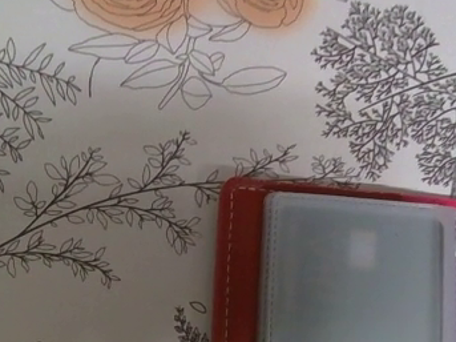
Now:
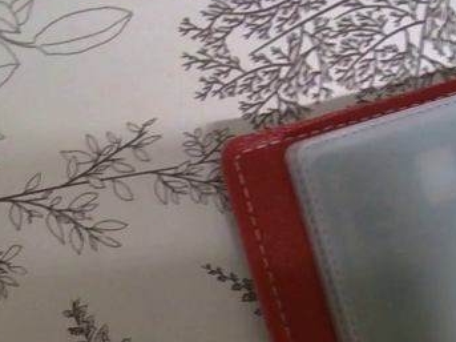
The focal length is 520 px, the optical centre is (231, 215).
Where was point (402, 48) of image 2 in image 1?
[453, 121]
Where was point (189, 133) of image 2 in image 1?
[316, 157]
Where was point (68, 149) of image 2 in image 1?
[237, 157]
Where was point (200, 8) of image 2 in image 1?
[329, 77]
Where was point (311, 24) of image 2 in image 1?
[398, 97]
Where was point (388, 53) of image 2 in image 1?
[445, 123]
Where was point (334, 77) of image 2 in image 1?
[410, 134]
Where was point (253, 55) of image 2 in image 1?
[360, 112]
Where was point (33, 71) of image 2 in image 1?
[220, 102]
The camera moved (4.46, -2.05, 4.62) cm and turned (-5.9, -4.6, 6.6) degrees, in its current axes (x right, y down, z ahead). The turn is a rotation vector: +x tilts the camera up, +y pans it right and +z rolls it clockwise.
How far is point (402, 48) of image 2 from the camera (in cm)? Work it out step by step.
Match in image 1: (453, 121)
Lens distortion: small
Without the rotation = (453, 121) rotated by (5.9, 4.6, -6.6) degrees = (495, 30)
Disparity in x = 495 - 402 = 93 px
Pixels from centre = 495 - 231 = 264 px
Depth = (focal length * move right - pixels from centre * move ahead) / disparity = (520 * 4.46 - 264 * 4.62) / 93 = (2319.2 - 1219.68) / 93 = 1099.52 / 93 = 11.8 cm
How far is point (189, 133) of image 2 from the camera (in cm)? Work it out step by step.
Match in image 1: (316, 157)
Lens distortion: small
Without the rotation = (316, 157) rotated by (5.9, 4.6, -6.6) degrees = (351, 88)
Disparity in x = 351 - 189 = 162 px
Pixels from centre = 351 - 231 = 120 px
Depth = (focal length * move right - pixels from centre * move ahead) / disparity = (520 * 4.46 - 120 * 4.62) / 162 = (2319.2 - 554.4) / 162 = 1764.8 / 162 = 10.9 cm
